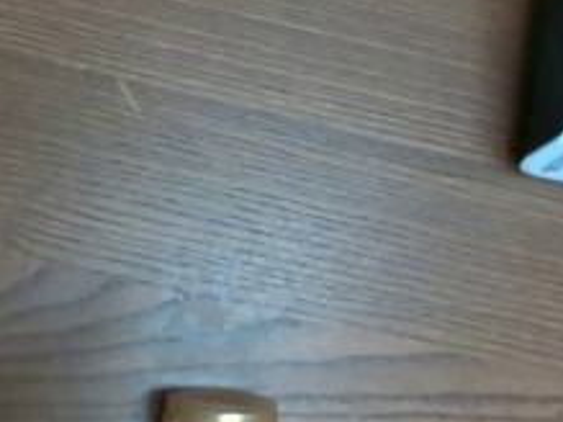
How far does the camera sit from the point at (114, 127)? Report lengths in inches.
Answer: 14.9 in
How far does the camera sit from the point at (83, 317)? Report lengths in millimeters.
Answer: 365 mm
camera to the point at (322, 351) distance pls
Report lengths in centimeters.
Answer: 39.3 cm
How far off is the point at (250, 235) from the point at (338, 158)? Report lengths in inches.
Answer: 2.2 in
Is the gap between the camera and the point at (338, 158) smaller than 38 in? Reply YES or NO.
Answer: YES
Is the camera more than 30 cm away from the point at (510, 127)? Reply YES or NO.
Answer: YES
